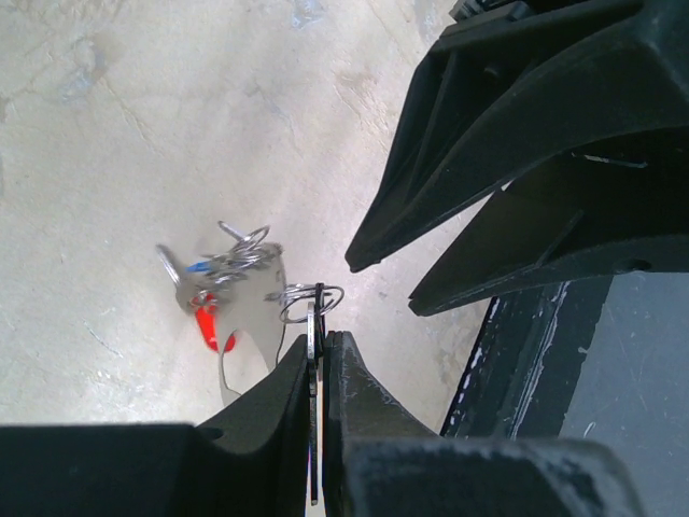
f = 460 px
(1) What is the depth value of the point at (268, 470) in millimetres? Format: JSON
Solution: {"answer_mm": 47}
(2) What is the depth value of the point at (218, 377) in millimetres? Format: JSON
Solution: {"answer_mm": 331}
(3) What is the depth value of the point at (69, 47) in millimetres? Format: JSON
Solution: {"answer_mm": 305}
(4) What is the depth value of the point at (125, 315) in millimetres? Format: JSON
Solution: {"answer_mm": 313}
(5) What is the depth value of the point at (9, 204) in millimetres? Format: JSON
Solution: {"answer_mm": 293}
